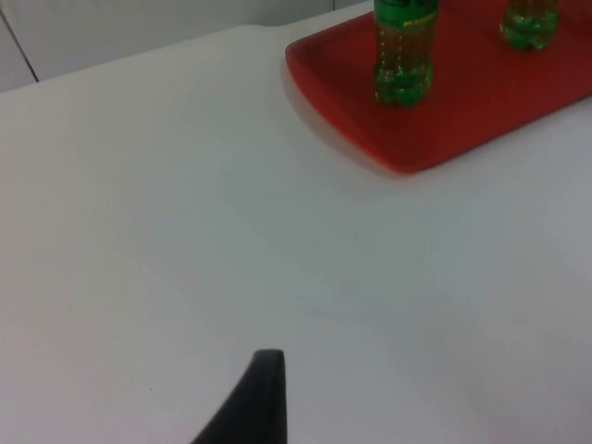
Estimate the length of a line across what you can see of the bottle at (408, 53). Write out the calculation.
True size ≈ 5.2 cm
Edges: (377, 53), (430, 53)
Apparent size = 430 − 377 = 53 px
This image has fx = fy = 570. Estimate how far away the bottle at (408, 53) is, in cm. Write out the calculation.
Distance from the camera = focal length × true size / apparent size = 570 × 5.2 / 53 = 55.9 cm
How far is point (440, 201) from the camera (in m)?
0.53
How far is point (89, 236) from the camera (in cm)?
53.4
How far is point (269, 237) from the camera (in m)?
0.52
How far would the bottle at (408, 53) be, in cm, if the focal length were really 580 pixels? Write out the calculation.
Distance from the camera = focal length × true size / apparent size = 580 × 5.2 / 53 = 56.9 cm
